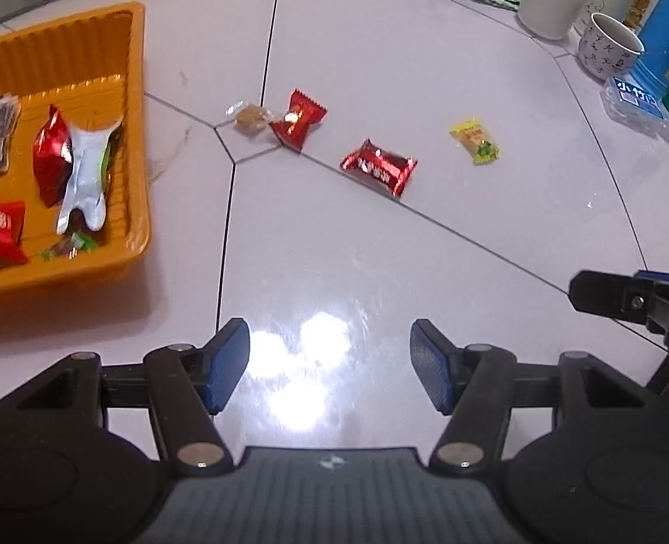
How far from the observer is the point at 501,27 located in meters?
0.504

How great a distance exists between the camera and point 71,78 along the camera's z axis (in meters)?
0.350

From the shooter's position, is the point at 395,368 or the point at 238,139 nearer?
the point at 395,368

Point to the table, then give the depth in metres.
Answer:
[461, 259], 0.333 metres

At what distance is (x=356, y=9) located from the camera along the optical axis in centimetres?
46.9

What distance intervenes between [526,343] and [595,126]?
30.5 centimetres

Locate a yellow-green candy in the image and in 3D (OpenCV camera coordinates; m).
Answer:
(474, 140), at (0.128, -0.116, 0.375)

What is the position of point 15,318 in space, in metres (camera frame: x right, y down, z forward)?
(-0.231, 0.041, 0.261)

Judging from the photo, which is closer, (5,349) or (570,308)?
(5,349)

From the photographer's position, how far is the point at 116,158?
12.75 inches

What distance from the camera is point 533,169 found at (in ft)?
1.276

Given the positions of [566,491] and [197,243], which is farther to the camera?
[197,243]

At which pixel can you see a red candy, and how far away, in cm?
(299, 119), 34.7 cm

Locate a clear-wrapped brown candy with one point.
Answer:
(250, 118)

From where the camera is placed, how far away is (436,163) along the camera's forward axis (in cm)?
37.3

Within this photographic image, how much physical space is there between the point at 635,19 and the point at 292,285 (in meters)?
0.710

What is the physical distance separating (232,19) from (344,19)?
0.426 ft

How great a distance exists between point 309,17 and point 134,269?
35.0cm

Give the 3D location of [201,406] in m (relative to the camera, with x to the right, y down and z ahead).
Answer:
(-0.025, 0.026, 0.078)

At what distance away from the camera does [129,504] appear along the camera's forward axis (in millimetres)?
50

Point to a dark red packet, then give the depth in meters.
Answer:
[378, 167], 0.344 meters

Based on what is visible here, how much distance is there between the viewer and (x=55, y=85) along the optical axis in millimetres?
348
